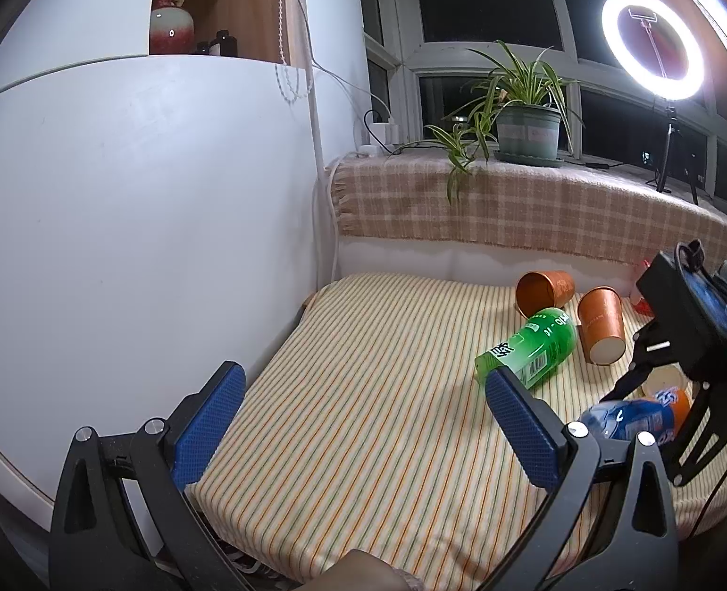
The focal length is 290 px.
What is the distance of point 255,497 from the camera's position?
0.642ft

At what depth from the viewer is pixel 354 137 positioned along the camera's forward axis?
57.2 cm

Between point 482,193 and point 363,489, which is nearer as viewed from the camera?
point 363,489

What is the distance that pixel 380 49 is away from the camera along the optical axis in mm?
669

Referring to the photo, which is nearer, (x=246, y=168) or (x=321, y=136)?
(x=246, y=168)

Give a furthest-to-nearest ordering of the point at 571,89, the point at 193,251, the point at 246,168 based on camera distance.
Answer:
the point at 571,89 → the point at 246,168 → the point at 193,251

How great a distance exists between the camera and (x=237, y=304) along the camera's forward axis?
0.351 metres

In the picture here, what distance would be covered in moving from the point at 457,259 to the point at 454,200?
4.13 inches

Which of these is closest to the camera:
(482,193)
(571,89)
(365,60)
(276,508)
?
(276,508)

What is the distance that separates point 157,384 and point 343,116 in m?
0.568

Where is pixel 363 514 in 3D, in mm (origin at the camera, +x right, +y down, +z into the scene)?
(0, 173, 182)

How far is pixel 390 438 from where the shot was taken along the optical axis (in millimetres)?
243

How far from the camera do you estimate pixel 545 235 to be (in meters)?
0.397

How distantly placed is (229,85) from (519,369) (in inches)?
17.56

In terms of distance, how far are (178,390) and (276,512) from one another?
6.89 inches

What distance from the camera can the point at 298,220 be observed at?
1.490ft

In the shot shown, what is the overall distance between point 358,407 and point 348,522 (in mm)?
121

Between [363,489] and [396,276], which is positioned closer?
[363,489]

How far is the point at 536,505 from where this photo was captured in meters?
0.156

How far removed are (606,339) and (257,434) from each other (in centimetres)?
39.4

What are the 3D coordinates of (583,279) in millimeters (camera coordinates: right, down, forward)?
(384, -24, 401)

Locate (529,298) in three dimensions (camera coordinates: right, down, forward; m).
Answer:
(0.237, 0.006, 0.369)

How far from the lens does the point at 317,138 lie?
0.452m
